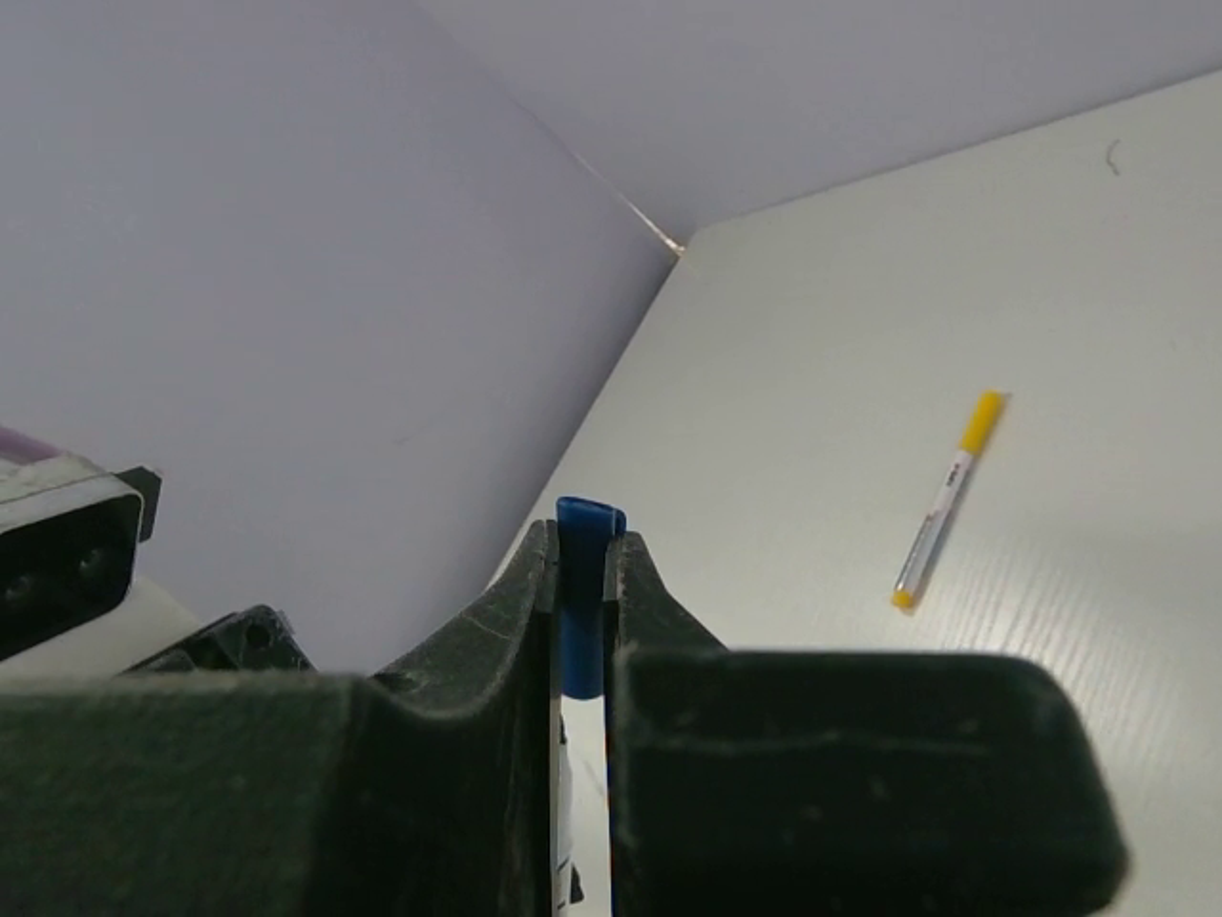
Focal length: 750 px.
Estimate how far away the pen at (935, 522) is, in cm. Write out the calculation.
Actual size ≈ 14.2 cm
Endpoints: (898, 607), (995, 392)
Size in pixels = √((995 - 898)² + (607 - 392)²) = 236 px
Distance from the camera = focal length · actual size / size in pixels = 750 · 14.2 / 236 = 45.1 cm
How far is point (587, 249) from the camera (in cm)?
89.8
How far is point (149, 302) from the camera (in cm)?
65.8
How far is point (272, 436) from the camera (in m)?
0.718
